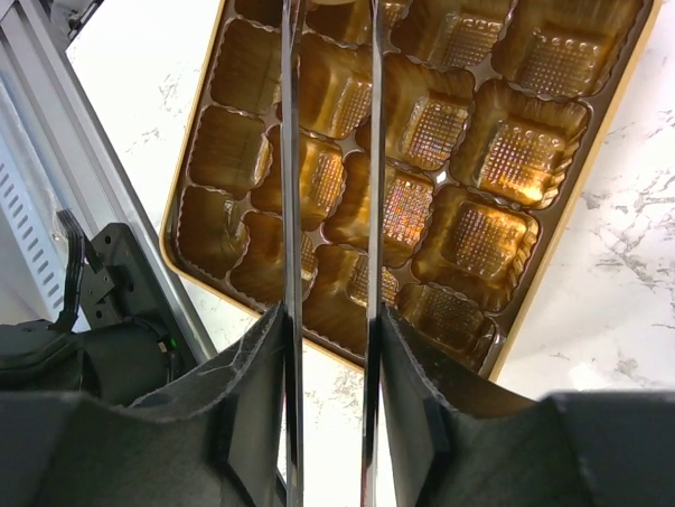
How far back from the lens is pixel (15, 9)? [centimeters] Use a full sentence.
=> The camera sees pixel (15, 9) at a depth of 36.3 centimeters.
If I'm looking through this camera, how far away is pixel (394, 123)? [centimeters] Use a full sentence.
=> The z-distance from the camera to pixel (394, 123) is 21.9 centimeters.
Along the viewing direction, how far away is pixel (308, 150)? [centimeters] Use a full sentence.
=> The z-distance from the camera to pixel (308, 150) is 24.4 centimeters.
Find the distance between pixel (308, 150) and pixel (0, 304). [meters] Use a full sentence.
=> The estimated distance from pixel (0, 304) to pixel (308, 150) is 0.342 meters.
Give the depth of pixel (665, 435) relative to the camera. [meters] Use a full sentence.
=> Pixel (665, 435) lies at roughly 0.032 meters from the camera.
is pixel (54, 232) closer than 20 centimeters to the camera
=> nope
